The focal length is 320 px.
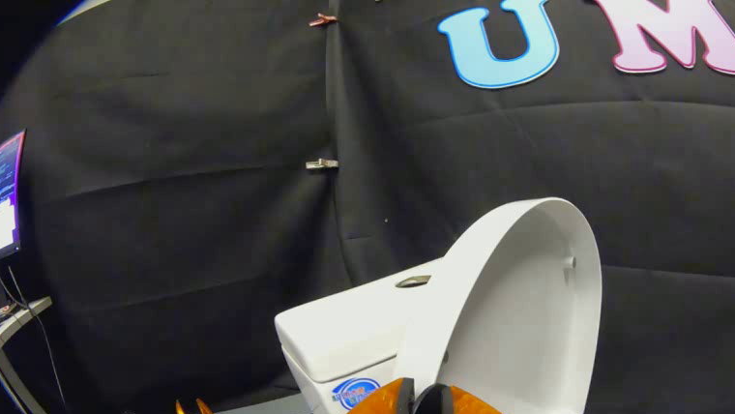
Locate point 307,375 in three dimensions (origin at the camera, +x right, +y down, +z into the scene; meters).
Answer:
(-0.056, 0.153, 0.222)

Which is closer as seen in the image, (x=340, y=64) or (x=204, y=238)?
(x=204, y=238)

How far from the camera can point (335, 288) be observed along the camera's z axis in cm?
117.5

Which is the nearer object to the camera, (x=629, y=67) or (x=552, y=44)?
(x=629, y=67)

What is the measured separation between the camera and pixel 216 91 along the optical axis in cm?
95.6

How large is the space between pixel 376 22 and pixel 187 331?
55.89 inches

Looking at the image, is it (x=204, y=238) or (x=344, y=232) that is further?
(x=344, y=232)

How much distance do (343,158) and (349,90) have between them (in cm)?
31.2

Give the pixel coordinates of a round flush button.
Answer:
(413, 281)

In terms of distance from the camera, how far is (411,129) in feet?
3.119

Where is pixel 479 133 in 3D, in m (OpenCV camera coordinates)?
(0.273, -0.224, 0.754)

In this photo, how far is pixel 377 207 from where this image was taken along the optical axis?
1.126 meters

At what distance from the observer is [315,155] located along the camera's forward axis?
45.69 inches

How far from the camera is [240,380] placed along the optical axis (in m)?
0.935

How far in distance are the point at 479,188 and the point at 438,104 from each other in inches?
12.08

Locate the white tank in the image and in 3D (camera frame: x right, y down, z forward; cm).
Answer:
(344,332), at (-2.1, 11.2, 23.3)

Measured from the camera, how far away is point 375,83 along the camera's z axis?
1072 millimetres

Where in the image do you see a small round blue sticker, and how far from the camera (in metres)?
[355,392], 0.216 metres

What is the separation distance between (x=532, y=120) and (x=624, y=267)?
16.63 inches

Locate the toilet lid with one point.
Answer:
(523,308)

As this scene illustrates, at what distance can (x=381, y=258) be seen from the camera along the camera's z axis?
1.133 metres
